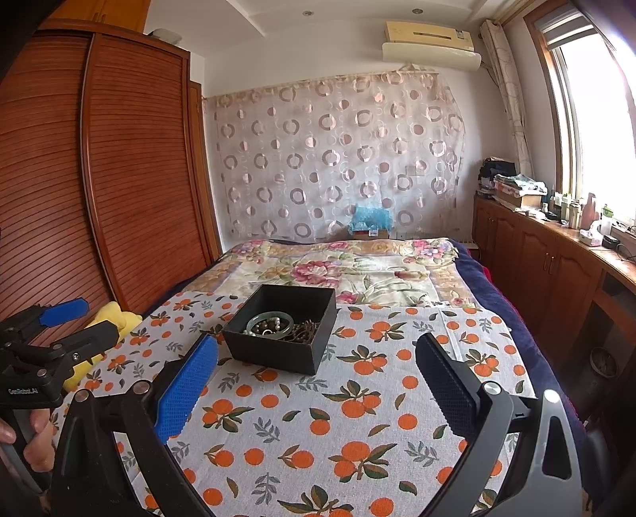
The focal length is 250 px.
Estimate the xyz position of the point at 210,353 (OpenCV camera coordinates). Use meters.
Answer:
(-0.049, 0.039, 0.101)

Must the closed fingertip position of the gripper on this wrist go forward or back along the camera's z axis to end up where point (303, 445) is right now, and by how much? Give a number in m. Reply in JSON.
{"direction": "forward", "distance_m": 0.072}

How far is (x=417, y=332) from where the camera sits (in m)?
0.338

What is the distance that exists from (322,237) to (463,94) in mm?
1931

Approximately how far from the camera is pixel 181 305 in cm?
47.5

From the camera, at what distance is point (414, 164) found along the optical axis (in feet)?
6.004

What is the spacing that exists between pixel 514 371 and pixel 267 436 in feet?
1.050

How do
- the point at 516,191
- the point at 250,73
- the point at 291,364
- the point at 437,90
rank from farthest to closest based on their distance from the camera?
the point at 250,73
the point at 437,90
the point at 516,191
the point at 291,364

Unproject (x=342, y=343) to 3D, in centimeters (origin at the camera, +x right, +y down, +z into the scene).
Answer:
(3.8, 10.8, 34.1)

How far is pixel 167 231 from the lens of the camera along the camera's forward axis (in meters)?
1.075

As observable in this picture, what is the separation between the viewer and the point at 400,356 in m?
0.302

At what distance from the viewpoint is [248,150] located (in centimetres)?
201.3

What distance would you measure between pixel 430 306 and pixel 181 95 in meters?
1.638

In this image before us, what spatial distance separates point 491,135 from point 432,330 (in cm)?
225.2

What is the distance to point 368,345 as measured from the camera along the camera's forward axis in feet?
1.086

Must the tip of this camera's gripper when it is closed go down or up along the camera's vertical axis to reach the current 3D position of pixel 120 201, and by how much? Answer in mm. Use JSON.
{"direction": "up", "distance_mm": 315}

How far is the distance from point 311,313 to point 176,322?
27.3 centimetres

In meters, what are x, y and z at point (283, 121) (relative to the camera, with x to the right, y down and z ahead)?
(-0.295, -1.287, 1.868)

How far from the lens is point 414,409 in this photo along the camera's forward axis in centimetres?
22.4

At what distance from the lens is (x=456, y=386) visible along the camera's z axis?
2.66 inches

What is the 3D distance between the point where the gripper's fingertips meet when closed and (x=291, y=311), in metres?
0.274

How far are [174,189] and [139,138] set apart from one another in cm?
36.4

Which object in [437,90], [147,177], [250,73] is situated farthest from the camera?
[250,73]

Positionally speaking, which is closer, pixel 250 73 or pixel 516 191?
pixel 516 191

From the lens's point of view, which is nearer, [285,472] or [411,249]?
[285,472]

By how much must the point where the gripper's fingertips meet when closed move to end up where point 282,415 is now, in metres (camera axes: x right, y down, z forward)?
(-0.039, 0.130, 0.109)

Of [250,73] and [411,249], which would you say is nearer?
[411,249]
